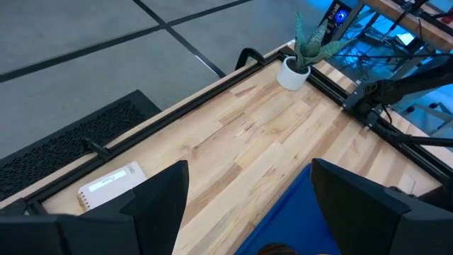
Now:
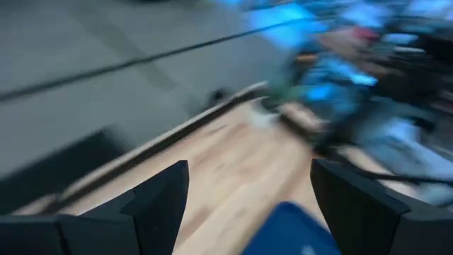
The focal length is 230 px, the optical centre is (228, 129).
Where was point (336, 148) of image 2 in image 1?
[370, 111]
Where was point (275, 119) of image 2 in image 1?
[305, 81]
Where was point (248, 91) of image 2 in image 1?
[275, 51]
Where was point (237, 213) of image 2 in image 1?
[268, 171]
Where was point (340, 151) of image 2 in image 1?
[374, 114]
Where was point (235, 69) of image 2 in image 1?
[259, 33]
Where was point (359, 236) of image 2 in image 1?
on the gripper
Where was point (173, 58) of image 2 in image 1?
[194, 24]
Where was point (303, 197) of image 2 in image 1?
[334, 157]
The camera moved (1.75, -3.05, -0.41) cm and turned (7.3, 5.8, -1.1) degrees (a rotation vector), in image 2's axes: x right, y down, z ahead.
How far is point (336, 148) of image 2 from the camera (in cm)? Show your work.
Match in image 1: (370, 111)
Lens distortion: small
Without the rotation = (370, 111) rotated by (-7.3, -5.8, 1.1) degrees = (340, 143)
Shift in y = 143 - 148 = -5 px, too small to triangulate
Depth by eye ≈ 88.6 cm
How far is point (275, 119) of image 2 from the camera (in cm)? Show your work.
Match in image 1: (305, 81)
Lens distortion: small
Without the rotation = (305, 81) rotated by (-7.3, -5.8, 1.1) degrees = (279, 113)
Shift in y = 113 - 119 = -6 px, too small to triangulate
Depth by eye ≈ 93.9 cm
